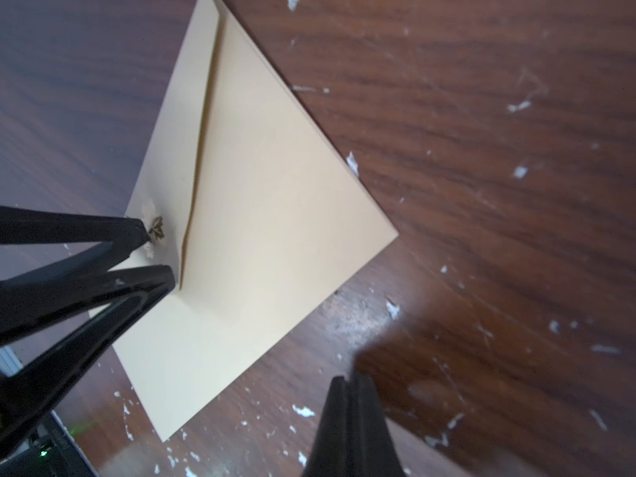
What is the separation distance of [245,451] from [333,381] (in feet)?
0.253

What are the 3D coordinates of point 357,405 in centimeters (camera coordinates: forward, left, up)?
(7.7, -1.2, -4.5)

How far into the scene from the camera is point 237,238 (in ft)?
0.385

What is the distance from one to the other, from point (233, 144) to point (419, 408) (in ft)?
0.381

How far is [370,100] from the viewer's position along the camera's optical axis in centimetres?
8.6

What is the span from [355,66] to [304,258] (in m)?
0.064

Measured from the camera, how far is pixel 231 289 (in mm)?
123

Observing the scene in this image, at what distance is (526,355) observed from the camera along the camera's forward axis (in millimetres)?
72

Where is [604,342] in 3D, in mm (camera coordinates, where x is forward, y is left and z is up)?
(64, -73, -25)

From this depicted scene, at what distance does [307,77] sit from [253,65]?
25mm

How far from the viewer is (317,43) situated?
0.093 metres

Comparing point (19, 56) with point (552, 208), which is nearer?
point (552, 208)

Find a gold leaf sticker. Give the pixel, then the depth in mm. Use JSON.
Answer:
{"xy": [155, 227], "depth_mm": 145}

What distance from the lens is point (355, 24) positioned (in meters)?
0.086

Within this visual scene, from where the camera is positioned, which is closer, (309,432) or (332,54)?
(332,54)

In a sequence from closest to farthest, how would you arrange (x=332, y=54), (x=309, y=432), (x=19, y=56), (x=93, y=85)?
(x=332, y=54) → (x=309, y=432) → (x=93, y=85) → (x=19, y=56)

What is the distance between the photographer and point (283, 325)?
112mm

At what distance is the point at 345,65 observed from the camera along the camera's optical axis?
0.089 m
